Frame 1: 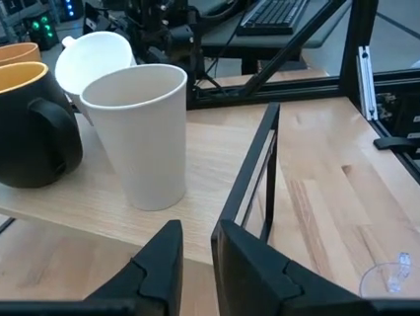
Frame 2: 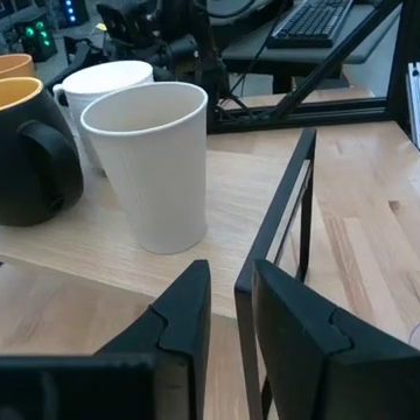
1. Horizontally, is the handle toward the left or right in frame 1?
Left.
